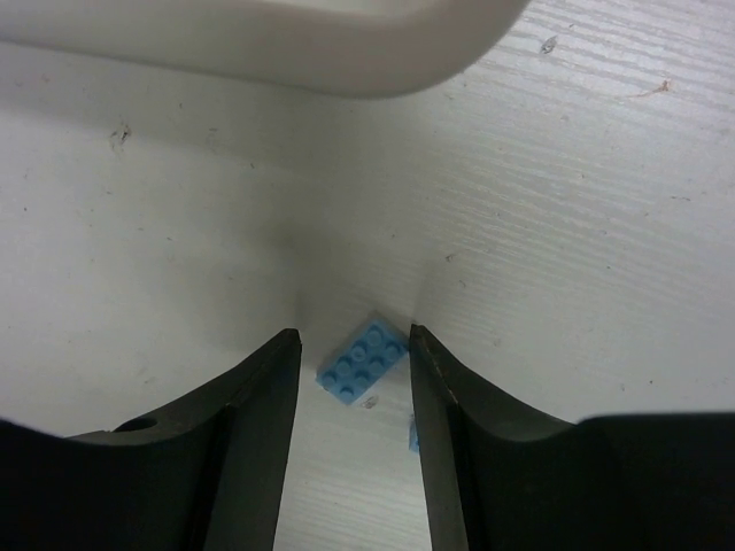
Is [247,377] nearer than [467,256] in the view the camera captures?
Yes

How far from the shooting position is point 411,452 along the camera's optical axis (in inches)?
6.66

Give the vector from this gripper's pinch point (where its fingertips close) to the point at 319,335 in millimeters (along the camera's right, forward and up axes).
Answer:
(-12, 7, 0)

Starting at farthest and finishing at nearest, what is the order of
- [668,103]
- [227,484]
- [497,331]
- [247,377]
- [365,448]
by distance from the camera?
[365,448], [497,331], [668,103], [247,377], [227,484]

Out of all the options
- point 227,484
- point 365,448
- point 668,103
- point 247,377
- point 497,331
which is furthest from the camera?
point 365,448

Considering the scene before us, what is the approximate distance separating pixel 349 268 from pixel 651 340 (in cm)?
10.0

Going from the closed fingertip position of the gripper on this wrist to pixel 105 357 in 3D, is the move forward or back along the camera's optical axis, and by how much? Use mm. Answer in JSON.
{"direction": "forward", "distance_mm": 20}

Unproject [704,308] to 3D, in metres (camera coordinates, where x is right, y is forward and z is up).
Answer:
(0.104, 0.139, -0.009)

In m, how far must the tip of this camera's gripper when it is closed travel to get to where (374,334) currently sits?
0.007

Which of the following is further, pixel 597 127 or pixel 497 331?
pixel 497 331

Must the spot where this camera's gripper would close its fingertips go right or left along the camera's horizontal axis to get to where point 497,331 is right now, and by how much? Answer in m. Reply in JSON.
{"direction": "right", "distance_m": 0.047}

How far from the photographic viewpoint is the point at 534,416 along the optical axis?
77 mm

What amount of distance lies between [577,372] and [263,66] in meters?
0.137

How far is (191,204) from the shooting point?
0.476 feet

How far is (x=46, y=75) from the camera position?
13.6 cm

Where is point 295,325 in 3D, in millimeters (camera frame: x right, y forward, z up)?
(-25, 156, -16)

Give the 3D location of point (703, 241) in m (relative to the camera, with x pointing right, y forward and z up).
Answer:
(0.098, 0.132, 0.011)

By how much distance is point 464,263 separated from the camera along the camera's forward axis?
0.466 feet

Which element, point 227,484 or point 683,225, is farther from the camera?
point 683,225

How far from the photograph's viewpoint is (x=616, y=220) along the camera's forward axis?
133mm

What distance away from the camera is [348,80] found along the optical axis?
0.127 m

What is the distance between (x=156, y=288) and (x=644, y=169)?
0.159m

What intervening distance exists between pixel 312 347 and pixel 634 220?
0.109 meters

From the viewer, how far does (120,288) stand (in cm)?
15.9

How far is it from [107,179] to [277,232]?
0.058 metres

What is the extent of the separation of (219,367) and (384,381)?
60 mm

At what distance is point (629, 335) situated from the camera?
5.68 inches
